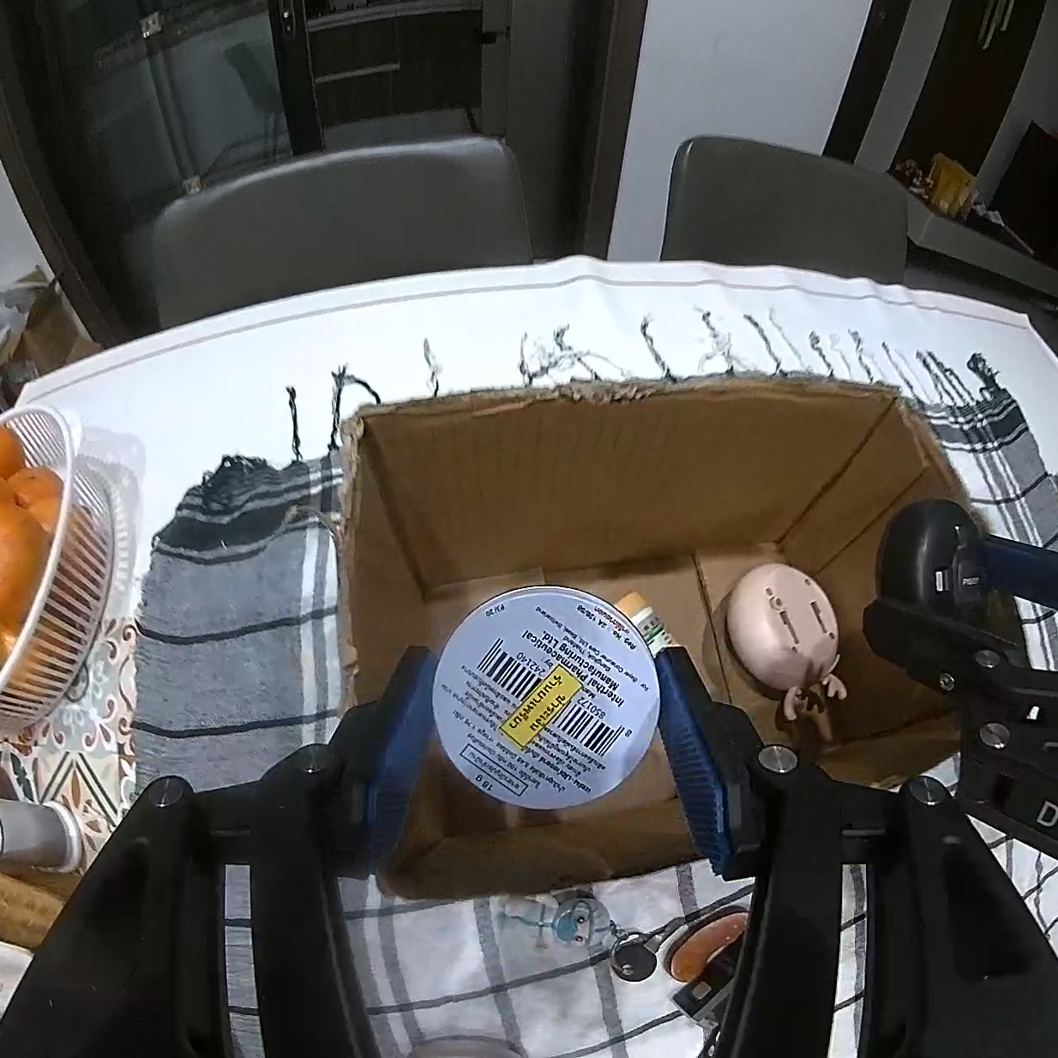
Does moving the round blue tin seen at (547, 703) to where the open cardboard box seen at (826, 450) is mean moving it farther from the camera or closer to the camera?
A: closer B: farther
B
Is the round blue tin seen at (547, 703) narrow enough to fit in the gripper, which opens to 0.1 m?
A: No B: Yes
B
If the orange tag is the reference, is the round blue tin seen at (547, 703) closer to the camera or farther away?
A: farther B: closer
B
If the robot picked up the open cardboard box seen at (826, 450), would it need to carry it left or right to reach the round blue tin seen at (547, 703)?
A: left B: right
A
